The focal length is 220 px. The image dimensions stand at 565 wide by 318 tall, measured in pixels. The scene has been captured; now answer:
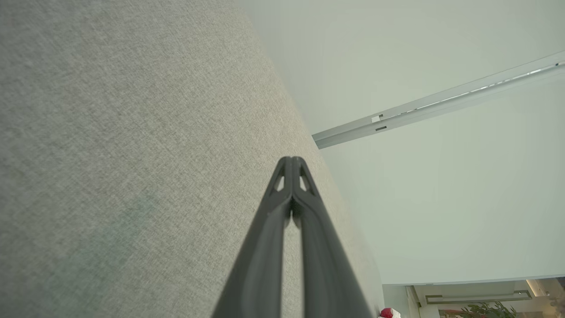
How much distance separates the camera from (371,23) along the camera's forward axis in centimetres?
55.4

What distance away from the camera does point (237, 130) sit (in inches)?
8.70

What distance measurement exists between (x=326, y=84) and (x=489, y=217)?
84.2cm

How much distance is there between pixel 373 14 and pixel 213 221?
62.1 cm

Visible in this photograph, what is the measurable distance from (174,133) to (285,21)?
0.564 metres

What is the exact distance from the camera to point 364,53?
1.970ft

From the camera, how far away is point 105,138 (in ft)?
0.392

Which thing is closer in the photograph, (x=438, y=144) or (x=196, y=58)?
(x=196, y=58)

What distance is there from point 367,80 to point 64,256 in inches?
27.56

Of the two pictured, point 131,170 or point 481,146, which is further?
point 481,146

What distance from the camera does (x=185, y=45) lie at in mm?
192

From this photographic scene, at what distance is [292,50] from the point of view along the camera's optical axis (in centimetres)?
63.4

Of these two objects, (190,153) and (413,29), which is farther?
(413,29)

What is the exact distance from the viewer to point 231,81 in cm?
23.7

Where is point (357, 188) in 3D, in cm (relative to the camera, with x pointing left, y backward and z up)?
(-31.0, -88.6, -15.4)

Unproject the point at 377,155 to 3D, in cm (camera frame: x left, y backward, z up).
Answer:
(-34.6, -78.5, -1.5)

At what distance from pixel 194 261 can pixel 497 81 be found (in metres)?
0.804

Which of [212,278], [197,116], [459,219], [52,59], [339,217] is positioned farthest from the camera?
[459,219]

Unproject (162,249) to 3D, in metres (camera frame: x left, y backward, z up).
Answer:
(0.074, -0.131, -0.061)

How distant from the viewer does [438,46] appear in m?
0.547

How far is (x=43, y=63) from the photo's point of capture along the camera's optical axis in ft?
0.338

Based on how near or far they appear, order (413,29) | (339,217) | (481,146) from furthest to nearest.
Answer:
1. (481,146)
2. (413,29)
3. (339,217)

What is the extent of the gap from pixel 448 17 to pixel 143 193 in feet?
2.339
